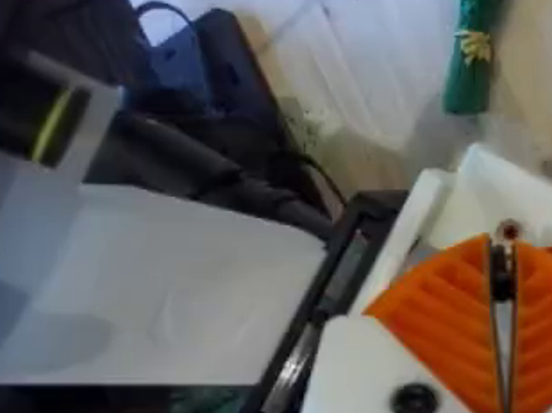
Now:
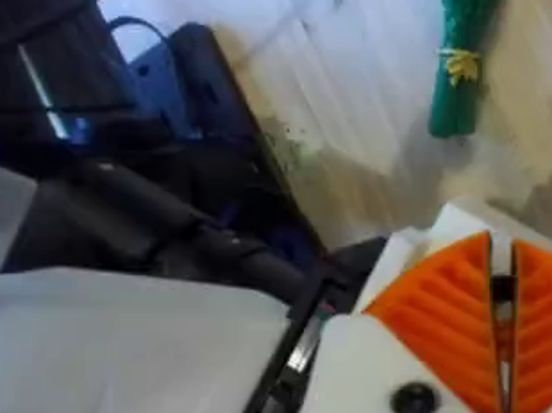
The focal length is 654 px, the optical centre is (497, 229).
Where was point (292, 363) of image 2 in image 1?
[328, 293]
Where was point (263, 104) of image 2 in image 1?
[283, 86]
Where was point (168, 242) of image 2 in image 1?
[210, 187]
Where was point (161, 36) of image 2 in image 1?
[187, 20]
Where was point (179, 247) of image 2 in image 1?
[220, 191]
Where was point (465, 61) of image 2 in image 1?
[479, 42]
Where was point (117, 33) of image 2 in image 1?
[144, 17]
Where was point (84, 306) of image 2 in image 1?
[156, 218]
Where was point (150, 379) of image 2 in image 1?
[206, 297]
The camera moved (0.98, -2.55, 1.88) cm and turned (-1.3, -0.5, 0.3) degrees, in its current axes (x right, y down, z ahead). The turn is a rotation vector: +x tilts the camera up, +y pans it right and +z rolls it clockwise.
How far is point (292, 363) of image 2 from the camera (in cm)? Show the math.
Match in image 1: (328, 293)
Lens distortion: small
With the camera's turn undone = (328, 293) rotated by (1.3, 0.5, -0.3) degrees = (335, 279)
Shift in y = 279 - 363 = -84 px
Pixels from centre = 279 - 229 = 50 px
Depth = (focal length × move down - pixels from centre × move ahead) / shift = (654 × (-2.55) - 50 × 1.88) / (-84) = (-1667.7 - 94) / (-84) = -1761.7 / (-84) = 21.0 cm
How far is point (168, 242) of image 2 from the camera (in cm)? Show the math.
Match in image 1: (210, 187)
Lens distortion: small
With the camera's turn undone = (210, 187) rotated by (1.3, 0.5, -0.3) degrees = (216, 174)
Shift in y = 174 - 242 = -68 px
Pixels from centre = 174 - 229 = -55 px
Depth = (focal length × move down - pixels from centre × move ahead) / shift = (654 × (-2.55) - (-55) × 1.88) / (-68) = (-1667.7 - (-103.4)) / (-68) = -1564.3 / (-68) = 23.0 cm
